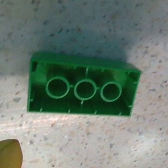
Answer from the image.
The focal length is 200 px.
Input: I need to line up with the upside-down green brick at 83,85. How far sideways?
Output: Left: 1.4cm
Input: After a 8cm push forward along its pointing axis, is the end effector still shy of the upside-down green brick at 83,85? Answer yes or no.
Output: No
